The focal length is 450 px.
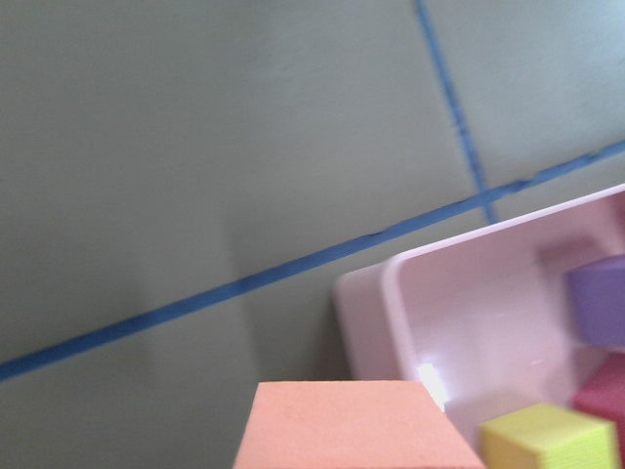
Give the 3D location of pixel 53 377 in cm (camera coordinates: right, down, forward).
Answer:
(-14.5, 7.8, 25.2)

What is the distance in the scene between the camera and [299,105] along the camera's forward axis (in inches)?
12.22

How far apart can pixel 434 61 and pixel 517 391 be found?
0.820ft

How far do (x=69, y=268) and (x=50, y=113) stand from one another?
0.09 metres

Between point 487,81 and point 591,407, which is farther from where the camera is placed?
point 487,81

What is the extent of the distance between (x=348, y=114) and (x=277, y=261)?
0.12 metres

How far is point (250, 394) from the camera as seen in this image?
27.9cm

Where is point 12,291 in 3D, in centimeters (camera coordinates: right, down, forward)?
(-16.8, 3.0, 25.3)

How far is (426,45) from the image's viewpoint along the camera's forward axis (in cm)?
34.2

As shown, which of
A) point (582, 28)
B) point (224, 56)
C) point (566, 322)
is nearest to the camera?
point (224, 56)

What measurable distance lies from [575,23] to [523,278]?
226 millimetres

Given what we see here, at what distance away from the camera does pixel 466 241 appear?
12.96 inches

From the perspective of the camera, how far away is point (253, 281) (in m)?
0.29

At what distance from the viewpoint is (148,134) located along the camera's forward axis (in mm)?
282

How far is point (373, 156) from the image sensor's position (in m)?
0.32

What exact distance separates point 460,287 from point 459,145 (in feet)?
0.35

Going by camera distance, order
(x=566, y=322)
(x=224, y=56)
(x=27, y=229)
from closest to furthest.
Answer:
(x=27, y=229)
(x=224, y=56)
(x=566, y=322)

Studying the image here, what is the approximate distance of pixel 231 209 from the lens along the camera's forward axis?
290 mm

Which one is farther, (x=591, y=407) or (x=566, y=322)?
(x=566, y=322)

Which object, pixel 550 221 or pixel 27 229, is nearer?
pixel 27 229

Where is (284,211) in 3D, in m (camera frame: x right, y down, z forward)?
(-0.019, -0.017, 0.299)

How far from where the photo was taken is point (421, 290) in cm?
31.5

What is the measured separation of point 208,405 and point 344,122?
0.672 ft
